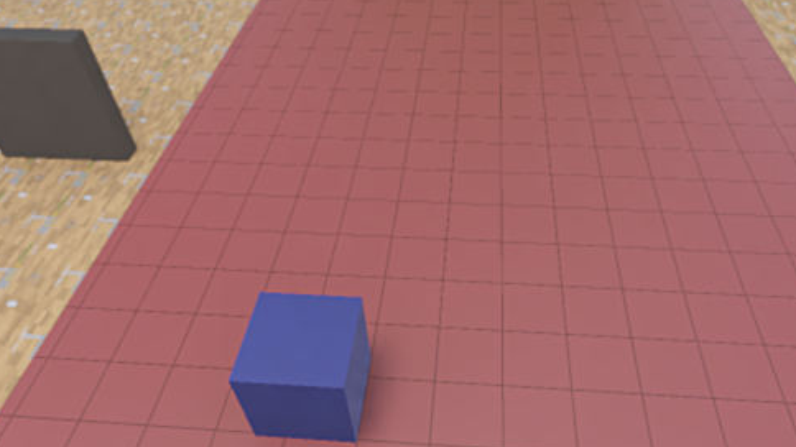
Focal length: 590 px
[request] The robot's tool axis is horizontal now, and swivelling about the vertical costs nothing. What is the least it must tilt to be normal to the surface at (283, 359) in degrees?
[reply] 90 deg.
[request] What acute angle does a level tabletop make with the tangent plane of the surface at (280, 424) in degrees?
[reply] 90 deg.
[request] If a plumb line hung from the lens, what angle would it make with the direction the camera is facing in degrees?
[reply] 47 deg.
